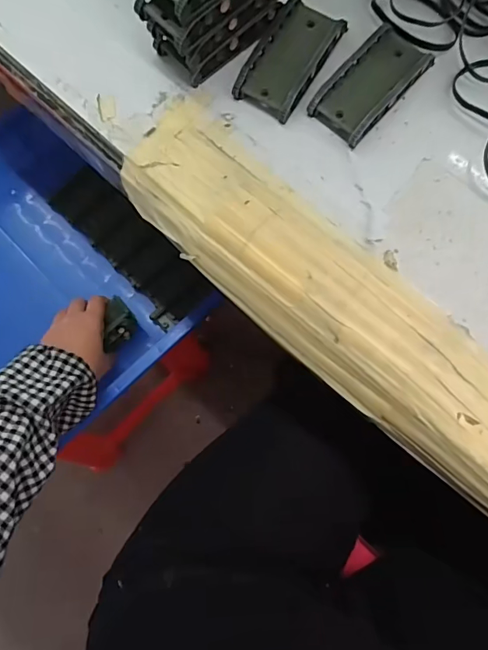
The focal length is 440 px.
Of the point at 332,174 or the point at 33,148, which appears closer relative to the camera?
the point at 332,174

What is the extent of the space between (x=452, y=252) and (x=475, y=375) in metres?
0.082

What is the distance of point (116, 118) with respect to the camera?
312mm

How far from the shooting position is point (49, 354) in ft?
1.397

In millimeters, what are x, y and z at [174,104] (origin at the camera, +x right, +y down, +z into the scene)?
(-49, -156, 316)

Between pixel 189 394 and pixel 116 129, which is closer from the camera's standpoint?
pixel 116 129

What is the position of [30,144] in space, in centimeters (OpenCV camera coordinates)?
(-28.8, -24.3, 60.0)

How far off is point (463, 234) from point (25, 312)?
0.588m

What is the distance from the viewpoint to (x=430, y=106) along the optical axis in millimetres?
321

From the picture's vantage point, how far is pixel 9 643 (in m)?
0.901

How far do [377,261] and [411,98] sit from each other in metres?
0.132

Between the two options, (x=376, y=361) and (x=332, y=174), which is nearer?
(x=376, y=361)

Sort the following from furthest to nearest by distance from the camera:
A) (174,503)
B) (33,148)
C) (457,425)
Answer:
(33,148) > (174,503) > (457,425)

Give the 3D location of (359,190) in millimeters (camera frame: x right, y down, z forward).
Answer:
(79, -92, 304)

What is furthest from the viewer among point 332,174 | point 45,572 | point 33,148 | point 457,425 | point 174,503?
point 45,572

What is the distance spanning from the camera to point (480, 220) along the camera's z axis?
11.86 inches

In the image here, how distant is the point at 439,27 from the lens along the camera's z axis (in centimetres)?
33.3

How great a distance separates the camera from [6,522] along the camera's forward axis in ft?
1.108

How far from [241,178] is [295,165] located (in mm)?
40

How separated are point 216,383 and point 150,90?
0.774 meters

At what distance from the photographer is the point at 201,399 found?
1.024 m

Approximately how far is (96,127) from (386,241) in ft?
0.704

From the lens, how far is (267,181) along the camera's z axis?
0.301m
